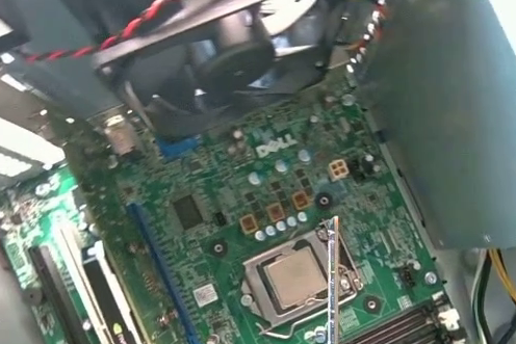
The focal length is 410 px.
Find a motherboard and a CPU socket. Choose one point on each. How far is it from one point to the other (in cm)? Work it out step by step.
Motherboard: pixel (169, 262), depth ≈ 26.3 cm
CPU socket: pixel (286, 275), depth ≈ 26.3 cm
Offset in the image plane ≈ 7.6 cm
Depth offset = 26.3 − 26.3 = 0.0 cm
Distance = √(offset in the image plane² + depth offset²) = √(7.6² + 0.0²) = 7.6 cm
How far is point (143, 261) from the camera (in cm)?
22.8
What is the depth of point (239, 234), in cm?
26.7
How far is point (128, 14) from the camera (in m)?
0.130
